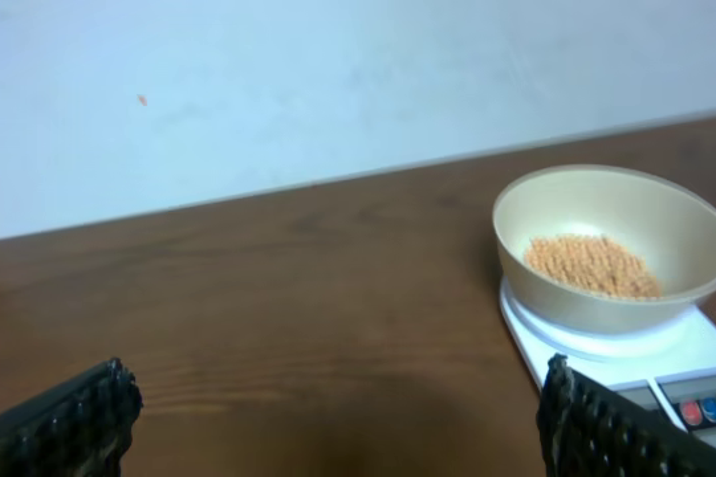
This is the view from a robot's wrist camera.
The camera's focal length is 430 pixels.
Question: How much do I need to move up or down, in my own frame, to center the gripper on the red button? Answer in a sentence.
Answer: The up/down offset of the red button from the tool axis, in the gripper's own frame, is 168 millimeters down.

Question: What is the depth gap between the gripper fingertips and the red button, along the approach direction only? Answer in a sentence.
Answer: In the pointing direction, the distance still to close between the jaws and the red button is 146 millimeters.

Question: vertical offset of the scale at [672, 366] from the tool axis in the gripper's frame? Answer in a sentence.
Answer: The gripper's vertical error to the scale at [672, 366], expressed in its own frame, is 156 millimeters down.

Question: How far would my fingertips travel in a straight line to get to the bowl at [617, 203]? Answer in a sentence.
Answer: Measured from the fingertips, the bowl is 397 millimeters away.

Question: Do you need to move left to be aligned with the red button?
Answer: nope

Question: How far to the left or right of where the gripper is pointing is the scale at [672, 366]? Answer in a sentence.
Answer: The left/right gap between the gripper fingers and the scale measures 251 millimeters to the right.

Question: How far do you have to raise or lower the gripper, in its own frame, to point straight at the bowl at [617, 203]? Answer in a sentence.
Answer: For the arm to point straight at the bowl at [617, 203], its up/down shift in the tool frame is 71 millimeters down.

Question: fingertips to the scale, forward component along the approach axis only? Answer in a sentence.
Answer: Only counting the approach direction, the scale is forward of the fingertip plane by 177 millimeters.

